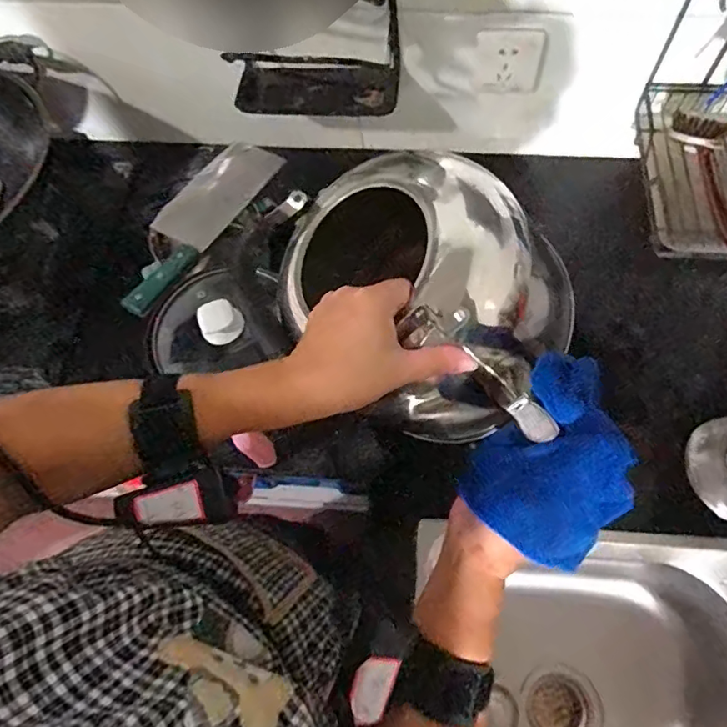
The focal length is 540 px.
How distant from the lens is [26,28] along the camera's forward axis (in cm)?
73.2

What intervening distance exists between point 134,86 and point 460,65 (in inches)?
18.69

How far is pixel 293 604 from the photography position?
450 mm

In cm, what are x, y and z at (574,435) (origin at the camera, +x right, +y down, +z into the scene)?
(12.8, 4.2, 31.1)

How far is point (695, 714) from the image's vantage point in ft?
2.056

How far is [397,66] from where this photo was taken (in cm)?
66.3

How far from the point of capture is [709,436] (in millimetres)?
625

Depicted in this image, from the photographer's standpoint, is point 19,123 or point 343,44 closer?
point 343,44

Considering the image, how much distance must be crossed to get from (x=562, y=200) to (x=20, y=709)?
0.811 metres

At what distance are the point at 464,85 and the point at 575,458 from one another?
1.980 ft

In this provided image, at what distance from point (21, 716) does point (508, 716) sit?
629 millimetres

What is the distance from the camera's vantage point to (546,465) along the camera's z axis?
314 mm

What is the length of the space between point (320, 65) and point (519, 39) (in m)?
0.254

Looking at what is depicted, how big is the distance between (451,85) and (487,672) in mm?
699

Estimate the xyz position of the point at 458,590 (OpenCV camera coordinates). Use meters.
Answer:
(0.061, 0.140, 0.334)

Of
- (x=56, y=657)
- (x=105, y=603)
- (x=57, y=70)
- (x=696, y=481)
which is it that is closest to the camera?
(x=56, y=657)

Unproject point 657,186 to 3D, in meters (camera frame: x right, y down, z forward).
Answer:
(0.389, -0.234, 0.657)

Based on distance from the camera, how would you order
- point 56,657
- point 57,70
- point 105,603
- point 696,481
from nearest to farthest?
point 56,657
point 105,603
point 696,481
point 57,70

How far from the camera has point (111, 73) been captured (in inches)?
30.95

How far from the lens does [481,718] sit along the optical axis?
1.071 ft

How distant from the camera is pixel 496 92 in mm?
722

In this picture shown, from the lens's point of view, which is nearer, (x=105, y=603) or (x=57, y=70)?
(x=105, y=603)
